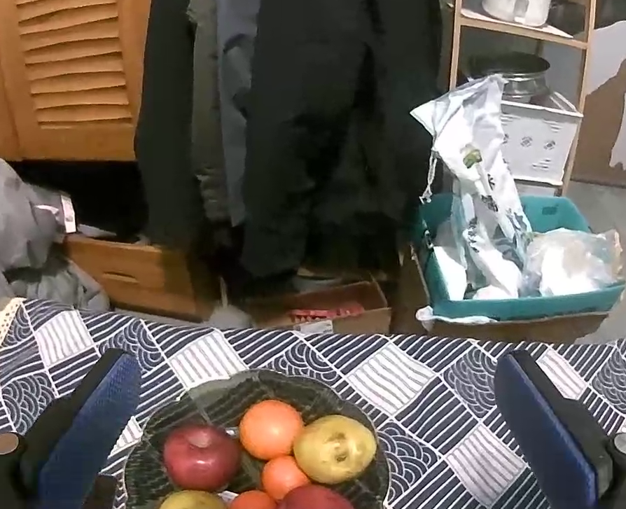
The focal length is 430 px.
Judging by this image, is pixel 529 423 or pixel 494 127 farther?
pixel 494 127

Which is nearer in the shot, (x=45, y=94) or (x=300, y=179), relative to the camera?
(x=300, y=179)

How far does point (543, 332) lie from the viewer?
0.634 m

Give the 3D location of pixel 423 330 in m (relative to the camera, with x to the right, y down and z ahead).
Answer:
(0.181, 0.127, 0.687)

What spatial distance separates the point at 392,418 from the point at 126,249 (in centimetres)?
70.3

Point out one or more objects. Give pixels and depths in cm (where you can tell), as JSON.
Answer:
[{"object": "cardboard box", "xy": [319, 309]}, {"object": "blue-and-white patterned tablecloth", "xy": [459, 455], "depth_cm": 37.9}, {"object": "shelf rack", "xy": [522, 29], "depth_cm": 66.7}, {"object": "dark glass bowl", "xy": [179, 408]}]

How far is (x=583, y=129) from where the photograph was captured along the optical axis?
1.491m

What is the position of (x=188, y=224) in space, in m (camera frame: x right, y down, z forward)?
(-0.208, -0.049, 0.699)

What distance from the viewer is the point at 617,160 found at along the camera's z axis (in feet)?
5.062

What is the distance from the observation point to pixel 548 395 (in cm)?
8.5

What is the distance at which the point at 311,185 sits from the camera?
655 millimetres

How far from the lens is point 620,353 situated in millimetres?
457

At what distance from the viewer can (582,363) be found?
45.6 cm

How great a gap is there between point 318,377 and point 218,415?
0.119 metres

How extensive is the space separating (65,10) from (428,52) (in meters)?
0.640

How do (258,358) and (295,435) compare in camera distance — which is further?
(258,358)

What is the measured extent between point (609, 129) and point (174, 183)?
1.742 m

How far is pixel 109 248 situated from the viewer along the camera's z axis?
894 millimetres
